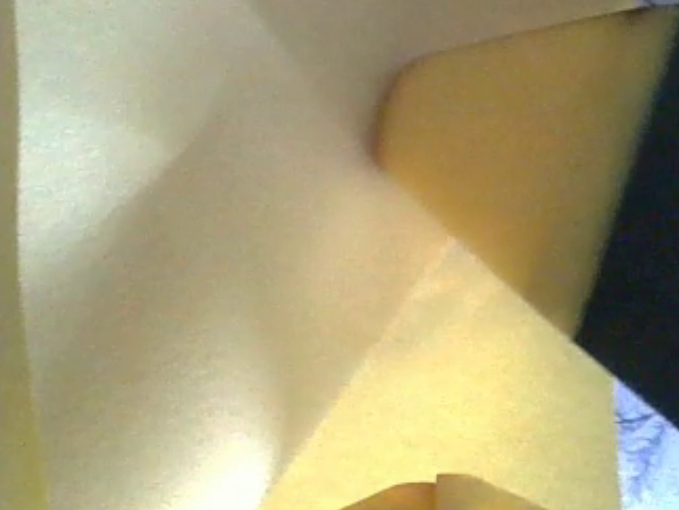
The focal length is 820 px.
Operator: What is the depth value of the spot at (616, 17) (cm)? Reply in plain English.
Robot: Roughly 8.0 centimeters from the viewpoint.
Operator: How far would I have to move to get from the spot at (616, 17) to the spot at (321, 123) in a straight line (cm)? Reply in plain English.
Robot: That's roughly 3.9 centimeters.
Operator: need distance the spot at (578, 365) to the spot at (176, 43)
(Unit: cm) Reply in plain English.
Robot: That's roughly 9.4 centimeters.
